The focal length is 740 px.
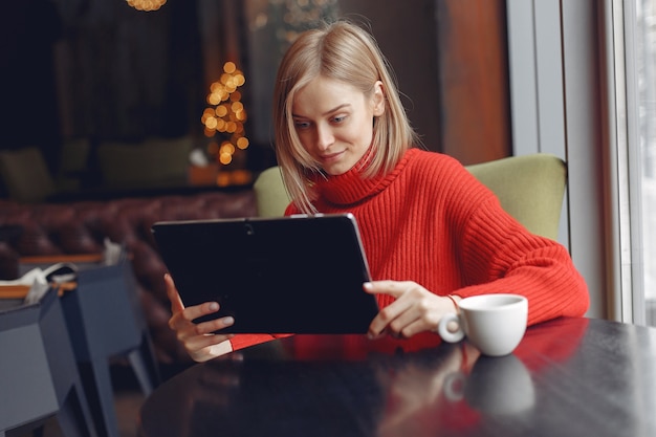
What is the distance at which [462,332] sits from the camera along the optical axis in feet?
3.16

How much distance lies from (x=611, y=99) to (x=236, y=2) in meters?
6.68

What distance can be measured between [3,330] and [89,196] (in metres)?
2.18

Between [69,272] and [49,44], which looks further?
[49,44]

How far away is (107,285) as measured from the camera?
95.6 inches

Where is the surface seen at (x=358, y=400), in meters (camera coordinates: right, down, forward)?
(0.03, 0.20, 0.80)

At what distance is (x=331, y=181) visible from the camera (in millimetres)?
1414

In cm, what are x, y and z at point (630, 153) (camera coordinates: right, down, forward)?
(68, -15, 167)

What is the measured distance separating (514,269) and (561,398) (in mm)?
394

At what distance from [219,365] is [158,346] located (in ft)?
8.22

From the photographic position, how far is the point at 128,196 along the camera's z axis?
375 cm

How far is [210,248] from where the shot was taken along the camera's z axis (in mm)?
1013

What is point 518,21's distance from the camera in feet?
6.72

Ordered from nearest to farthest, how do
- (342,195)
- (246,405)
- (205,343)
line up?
(246,405), (205,343), (342,195)

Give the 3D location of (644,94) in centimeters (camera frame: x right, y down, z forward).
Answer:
(68, -26, 158)

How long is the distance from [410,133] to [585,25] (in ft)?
1.80

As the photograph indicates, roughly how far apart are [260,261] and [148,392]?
6.86 ft

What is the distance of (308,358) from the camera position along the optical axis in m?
1.00

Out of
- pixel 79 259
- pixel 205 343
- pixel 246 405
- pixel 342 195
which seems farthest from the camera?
pixel 79 259

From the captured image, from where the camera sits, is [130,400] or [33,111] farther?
[33,111]

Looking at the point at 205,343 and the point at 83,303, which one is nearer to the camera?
the point at 205,343

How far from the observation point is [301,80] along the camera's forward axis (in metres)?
1.28

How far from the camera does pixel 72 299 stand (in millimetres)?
2299
